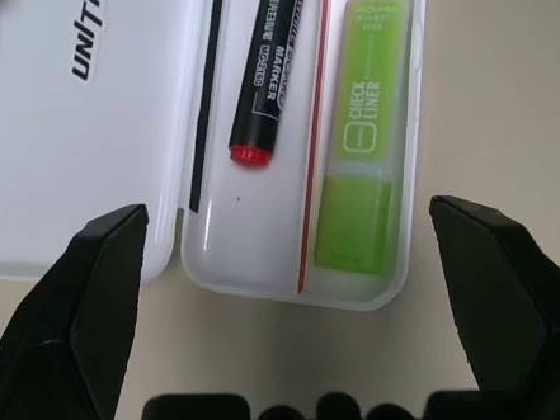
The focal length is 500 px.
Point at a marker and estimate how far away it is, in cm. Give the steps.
Pixel: (264, 89)
Edge pixels: (256, 24), (297, 33)
Apparent span = sqrt((297 - 256)^2 + (33 - 24)^2) = 42 px
Real span: about 1.7 cm
Depth = focal length * real span / apparent span = 500 * 1.7 / 42 = 20.2 cm
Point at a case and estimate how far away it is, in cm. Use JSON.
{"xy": [106, 8], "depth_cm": 18.6}
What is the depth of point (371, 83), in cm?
18.7
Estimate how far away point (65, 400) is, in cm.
8.2
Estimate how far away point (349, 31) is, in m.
0.194
